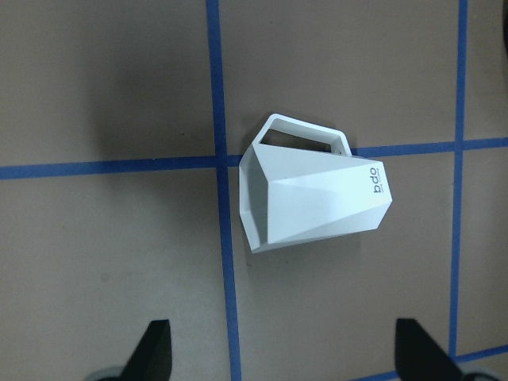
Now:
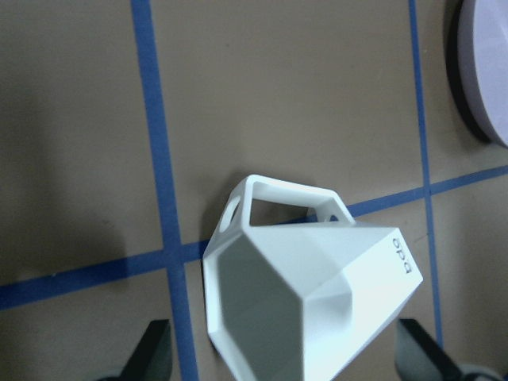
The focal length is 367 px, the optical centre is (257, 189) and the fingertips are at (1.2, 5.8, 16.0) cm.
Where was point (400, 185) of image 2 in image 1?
[426, 137]
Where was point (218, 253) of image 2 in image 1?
[245, 160]
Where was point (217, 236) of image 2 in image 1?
[248, 151]
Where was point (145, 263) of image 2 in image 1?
[204, 162]
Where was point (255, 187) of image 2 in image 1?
[275, 122]
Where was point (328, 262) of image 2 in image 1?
[299, 168]
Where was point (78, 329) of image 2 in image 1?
[164, 192]
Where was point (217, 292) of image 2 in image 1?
[246, 188]
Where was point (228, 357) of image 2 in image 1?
[248, 230]
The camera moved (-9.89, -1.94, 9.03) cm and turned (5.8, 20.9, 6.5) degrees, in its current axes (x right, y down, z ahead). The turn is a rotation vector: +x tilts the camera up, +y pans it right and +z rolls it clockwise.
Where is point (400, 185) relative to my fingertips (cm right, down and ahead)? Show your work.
Same point in image 1: (426, 137)
Lens distortion: small
Corrected for the turn = (426, 137) rotated by (-5.8, -20.9, -6.5) degrees = (277, 168)
Disparity in x = 277 - 400 = -123 px
Pixels from centre = 277 - 257 = 20 px
Depth = (focal length * move right - pixels from centre * move ahead) / disparity = (367 * (-9.89) - 20 * 9.03) / (-123) = (-3629.63 - 180.6) / (-123) = -3810.23 / (-123) = 31.0 cm
Right of the camera = (x - centre x) * depth / focal length = (400 - 257) * 31.0 / 367 = 12.1 cm
Down from the camera = (y - centre y) * depth / focal length = (185 - 189) * 31.0 / 367 = -0.3 cm
Offset = (right, down, depth) - fingertips = (12.1, -0.3, 31.0) - (1.2, 5.8, 16.0) = (10.9, -6.1, 15.0) cm
Between the fingers? no
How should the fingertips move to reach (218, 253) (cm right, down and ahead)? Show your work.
Same point in image 1: (245, 160)
Lens distortion: small
Corrected for the turn = (245, 160) rotated by (-5.8, -20.9, -6.5) degrees = (102, 206)
Disparity in x = 102 - 218 = -116 px
Pixels from centre = 102 - 257 = -155 px
Depth = (focal length * move right - pixels from centre * move ahead) / disparity = (367 * (-9.89) - (-155) * 9.03) / (-116) = (-3629.63 - (-1399.65)) / (-116) = -2229.98 / (-116) = 19.2 cm
Right of the camera = (x - centre x) * depth / focal length = (218 - 257) * 19.2 / 367 = -2.0 cm
Down from the camera = (y - centre y) * depth / focal length = (253 - 189) * 19.2 / 367 = 3.3 cm
Offset = (right, down, depth) - fingertips = (-2.0, 3.3, 19.2) - (1.2, 5.8, 16.0) = (-3.2, -2.5, 3.2) cm
Between the fingers? no
